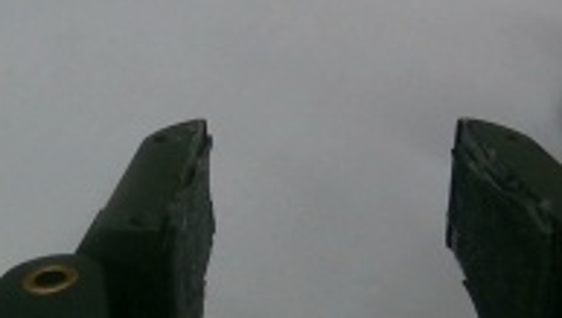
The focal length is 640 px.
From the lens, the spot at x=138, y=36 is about 22.6 centimeters away.
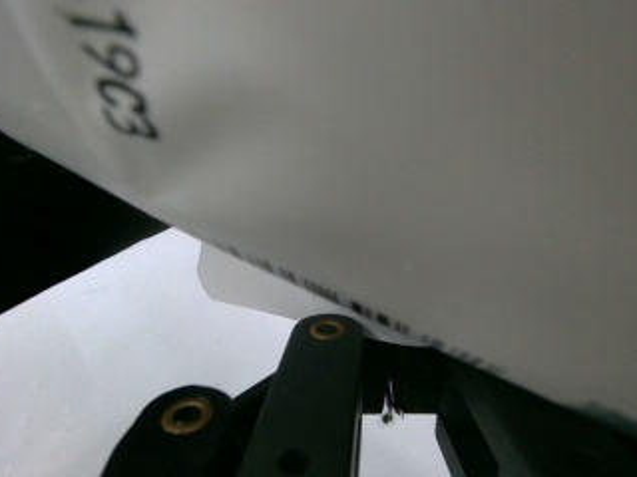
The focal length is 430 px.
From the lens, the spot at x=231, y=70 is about 5.4 centimeters away.
